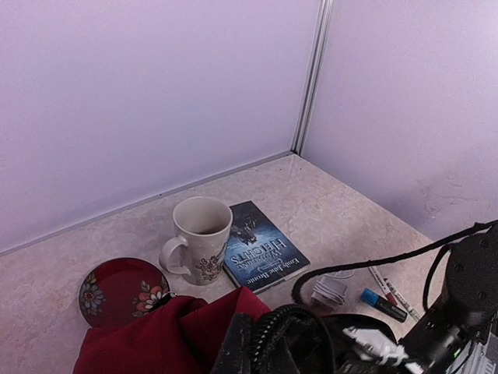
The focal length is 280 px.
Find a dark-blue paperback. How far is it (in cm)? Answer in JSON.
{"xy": [261, 253], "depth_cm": 52.2}
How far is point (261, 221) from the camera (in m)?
0.598
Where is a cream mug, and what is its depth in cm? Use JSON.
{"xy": [201, 238], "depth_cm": 38.1}
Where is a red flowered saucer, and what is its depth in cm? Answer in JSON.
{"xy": [120, 292], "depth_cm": 41.3}
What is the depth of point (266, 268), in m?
0.493
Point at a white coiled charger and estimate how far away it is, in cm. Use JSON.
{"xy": [328, 290], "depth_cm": 44.0}
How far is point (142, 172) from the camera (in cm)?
61.9
